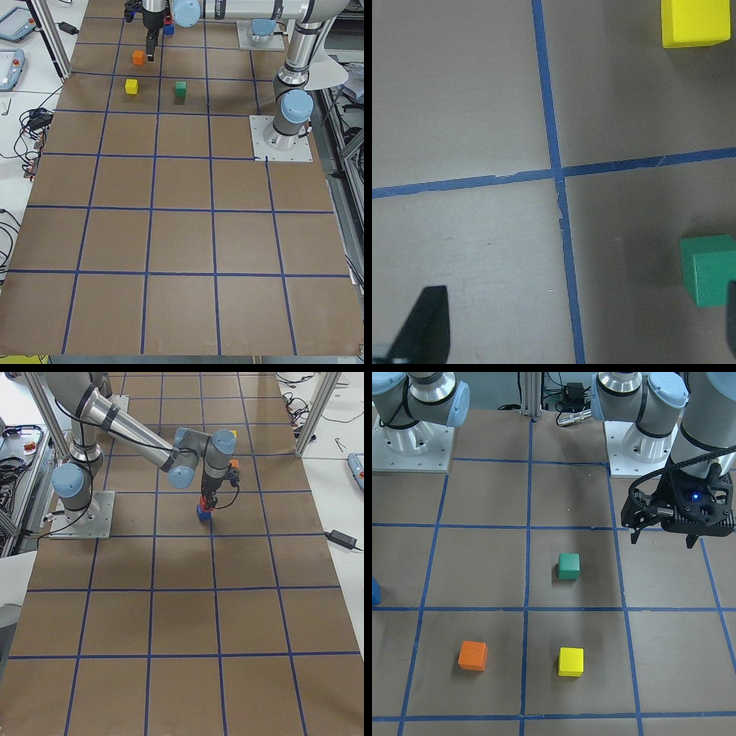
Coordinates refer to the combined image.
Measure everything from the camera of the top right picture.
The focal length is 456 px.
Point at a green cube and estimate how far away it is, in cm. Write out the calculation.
Position in the image: (715, 271)
Edges: (712, 235), (719, 305)
Size in pixels = √((719 − 712)² + (305 − 235)²) = 70 px
Actual size ≈ 6.6 cm
Distance from the camera = focal length × actual size ÷ size in pixels = 456 × 6.6 ÷ 70 = 43.0 cm
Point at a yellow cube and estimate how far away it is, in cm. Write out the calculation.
Position in the image: (696, 15)
Edges: (660, 17), (730, 13)
Size in pixels = √((730 − 660)² + (17 − 13)²) = 70 px
Actual size ≈ 6.3 cm
Distance from the camera = focal length × actual size ÷ size in pixels = 456 × 6.3 ÷ 70 = 41.0 cm
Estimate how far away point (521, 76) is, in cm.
45.1
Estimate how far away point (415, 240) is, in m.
0.466
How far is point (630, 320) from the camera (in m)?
0.464
